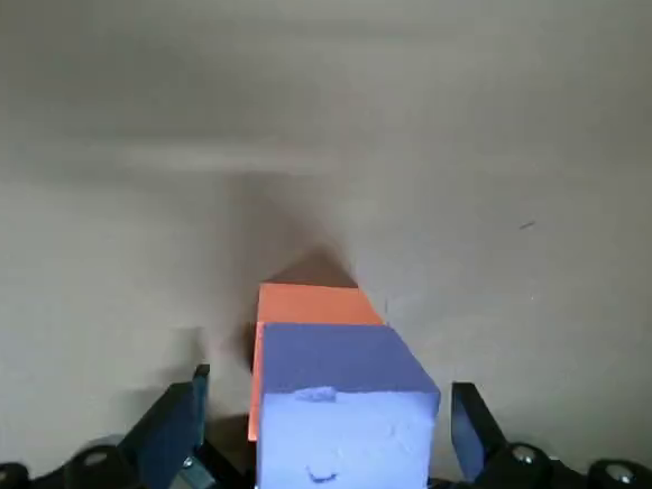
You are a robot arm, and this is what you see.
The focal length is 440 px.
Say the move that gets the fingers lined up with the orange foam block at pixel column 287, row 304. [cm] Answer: left by 2.3 cm, then up by 1.2 cm
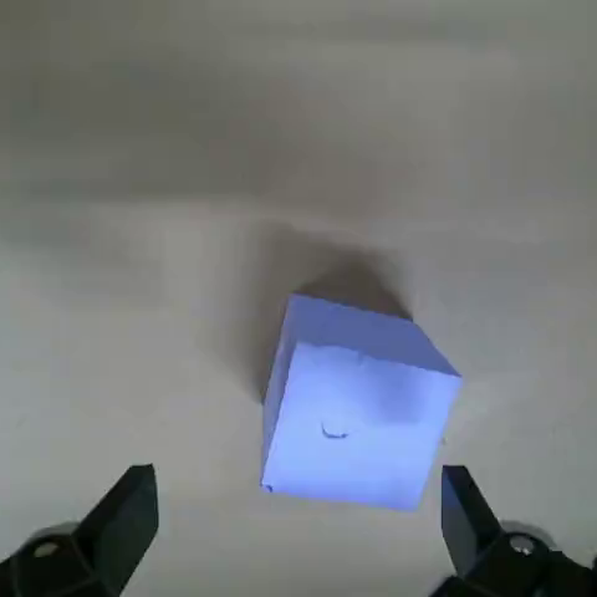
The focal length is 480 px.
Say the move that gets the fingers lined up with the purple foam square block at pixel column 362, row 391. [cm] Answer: right by 2.0 cm, then up by 2.2 cm
